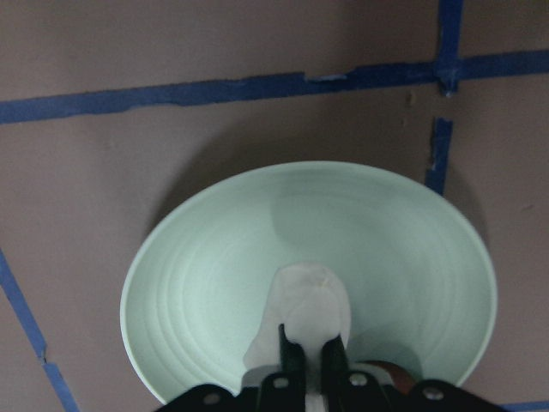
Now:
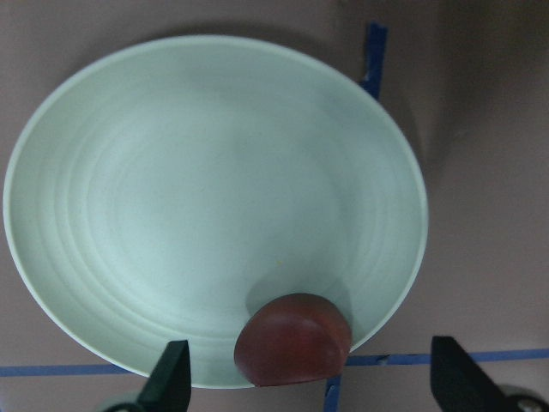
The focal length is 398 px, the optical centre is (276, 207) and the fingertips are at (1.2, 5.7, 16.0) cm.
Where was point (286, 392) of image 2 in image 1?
out of view
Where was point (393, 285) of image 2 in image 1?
[464, 351]
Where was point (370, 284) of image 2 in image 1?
[440, 349]
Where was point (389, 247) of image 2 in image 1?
[459, 317]
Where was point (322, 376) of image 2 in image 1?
out of view
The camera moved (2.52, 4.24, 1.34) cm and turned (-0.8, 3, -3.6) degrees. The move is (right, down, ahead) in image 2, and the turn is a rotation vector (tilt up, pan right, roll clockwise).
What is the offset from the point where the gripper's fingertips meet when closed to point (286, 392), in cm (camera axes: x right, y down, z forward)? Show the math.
Same point in image 1: out of view, so can't triangulate
Estimated depth ≈ 28.6 cm
Right of the camera = (x - centre x) * depth / focal length = (286 - 276) * 28.6 / 398 = 0.7 cm
Down from the camera = (y - centre y) * depth / focal length = (392 - 207) * 28.6 / 398 = 13.3 cm
Offset = (right, down, depth) - fingertips = (0.7, 13.3, 28.6) - (1.2, 5.7, 16.0) = (-0.5, 7.6, 12.6) cm
Between the fingers? no
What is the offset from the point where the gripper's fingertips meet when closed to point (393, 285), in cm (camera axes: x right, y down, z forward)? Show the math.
Same point in image 1: (464, 351)
Lens distortion: small
Without the rotation = (464, 351) rotated by (0.8, -3, 3.6) degrees = (429, 352)
Parallax in y = 352 - 285 = 67 px
Pixels from centre = 352 - 207 = 145 px
Depth = (focal length * move down - pixels from centre * move ahead) / parallax = (398 * 4.24 - 145 * 1.34) / 67 = (1687.52 - 194.3) / 67 = 1493.22 / 67 = 22.3 cm
Right of the camera = (x - centre x) * depth / focal length = (393 - 276) * 22.3 / 398 = 6.6 cm
Down from the camera = (y - centre y) * depth / focal length = (285 - 207) * 22.3 / 398 = 4.4 cm
Offset = (right, down, depth) - fingertips = (6.6, 4.4, 22.3) - (1.2, 5.7, 16.0) = (5.4, -1.3, 6.3) cm
Between the fingers? no
